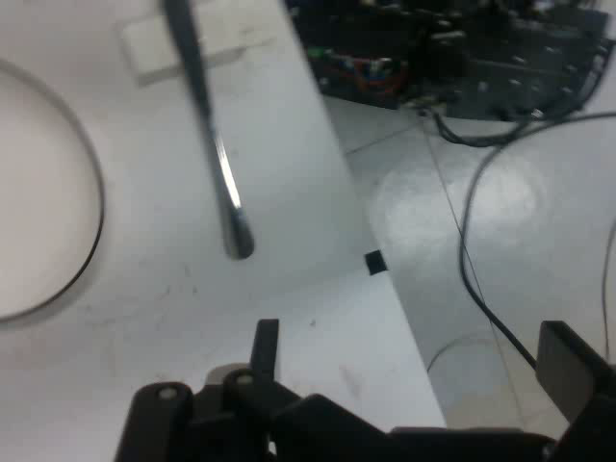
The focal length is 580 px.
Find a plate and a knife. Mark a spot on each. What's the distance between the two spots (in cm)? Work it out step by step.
Plate: pixel (59, 240), depth ~ 40.8 cm
Knife: pixel (226, 193), depth ~ 41.6 cm
Offset across the image ~ 11.9 cm
Depth offset = 41.6 - 40.8 = 0.8 cm
Straight-line distance = sqrt(offset across the image**2 + depth offset**2) = sqrt(11.9**2 + 0.8**2) = 11.9 cm
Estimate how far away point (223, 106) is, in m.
0.401
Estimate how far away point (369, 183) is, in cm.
102.9
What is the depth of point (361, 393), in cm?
46.8
